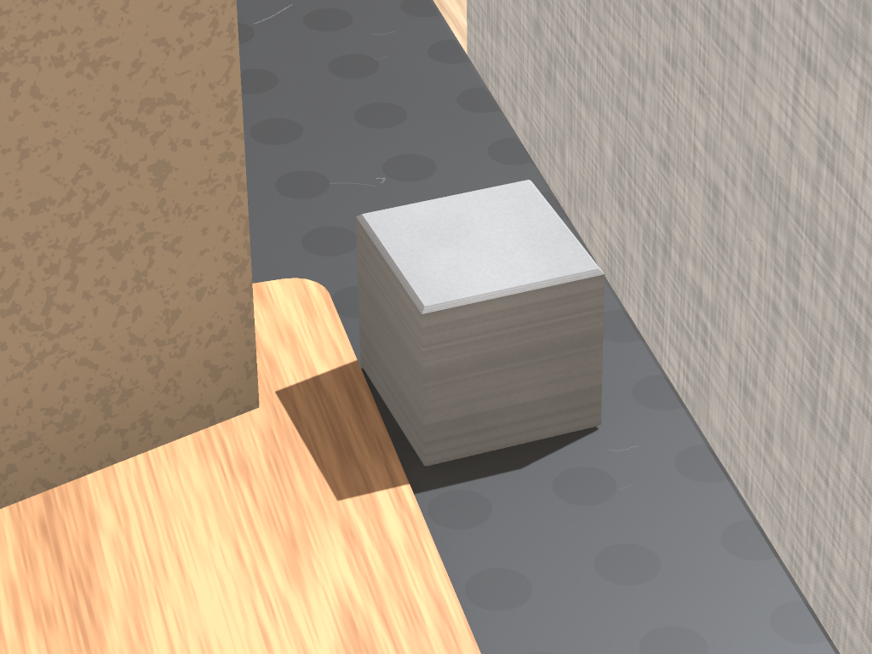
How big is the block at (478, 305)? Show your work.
Actual size ≈ 6.1 cm
Opposite edges: (456, 194), (508, 446)
Size in the image = √((508 - 456)² + (446 - 194)²) = 257 px
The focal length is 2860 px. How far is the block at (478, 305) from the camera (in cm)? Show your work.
Distance from the camera = focal length × actual size / size in the image = 2860 × 6.1 / 257 = 67.9 cm
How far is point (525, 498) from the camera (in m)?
0.654
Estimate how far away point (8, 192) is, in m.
0.609
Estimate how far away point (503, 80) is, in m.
1.678
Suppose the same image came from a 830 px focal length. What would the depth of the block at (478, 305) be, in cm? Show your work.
Distance from the camera = focal length × actual size / size in the image = 830 × 6.1 / 257 = 19.7 cm
